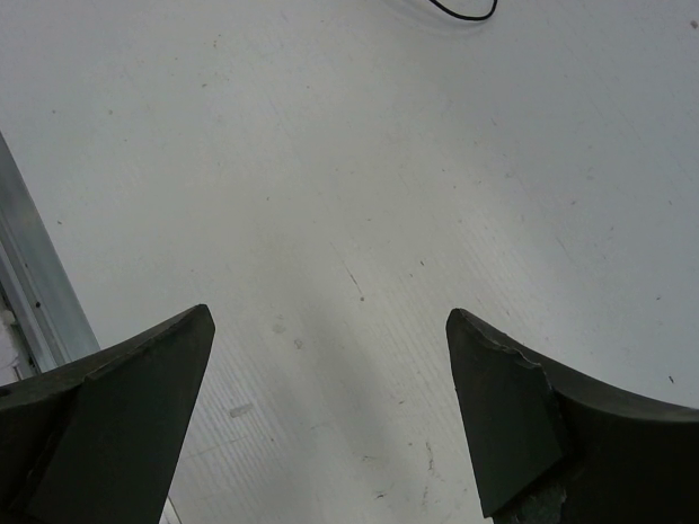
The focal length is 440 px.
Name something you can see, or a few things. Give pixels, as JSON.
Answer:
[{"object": "cord", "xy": [460, 17]}]

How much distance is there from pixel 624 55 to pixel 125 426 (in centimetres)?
38.9

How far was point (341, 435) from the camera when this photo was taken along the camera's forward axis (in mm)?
258

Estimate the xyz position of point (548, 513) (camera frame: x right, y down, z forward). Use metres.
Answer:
(0.036, 0.045, 0.077)

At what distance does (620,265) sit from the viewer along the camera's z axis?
0.29 m

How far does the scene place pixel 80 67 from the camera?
1.004 feet

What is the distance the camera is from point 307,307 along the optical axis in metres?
0.28

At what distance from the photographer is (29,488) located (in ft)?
0.21

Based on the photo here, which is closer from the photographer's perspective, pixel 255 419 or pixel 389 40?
pixel 255 419

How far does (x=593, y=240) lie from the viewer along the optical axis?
0.29 m

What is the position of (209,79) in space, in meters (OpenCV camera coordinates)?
(-0.098, -0.127, 0.308)

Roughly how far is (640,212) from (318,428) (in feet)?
0.84

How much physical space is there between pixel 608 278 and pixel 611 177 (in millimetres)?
72

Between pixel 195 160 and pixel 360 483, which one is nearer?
pixel 360 483

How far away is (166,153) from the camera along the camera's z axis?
29.4 centimetres

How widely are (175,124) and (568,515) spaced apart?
306 mm

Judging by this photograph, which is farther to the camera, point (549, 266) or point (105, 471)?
point (549, 266)

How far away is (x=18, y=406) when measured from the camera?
0.07 metres
